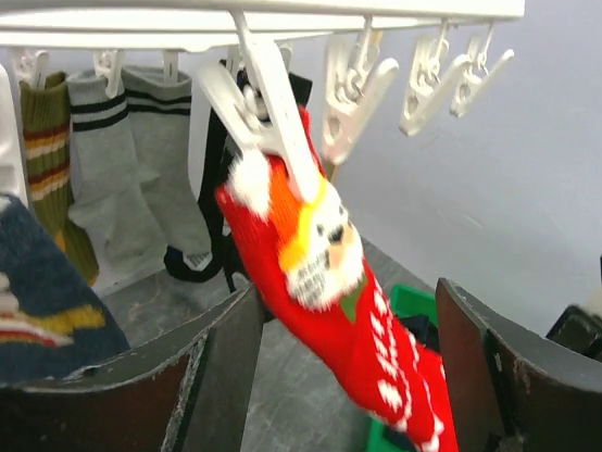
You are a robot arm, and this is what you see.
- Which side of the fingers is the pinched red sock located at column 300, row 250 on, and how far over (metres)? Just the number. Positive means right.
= -0.017
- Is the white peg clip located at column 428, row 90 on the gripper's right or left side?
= right
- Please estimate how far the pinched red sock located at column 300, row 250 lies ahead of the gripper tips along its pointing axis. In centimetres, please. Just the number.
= 1.0
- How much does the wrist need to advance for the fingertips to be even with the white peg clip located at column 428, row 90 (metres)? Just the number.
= 0.134
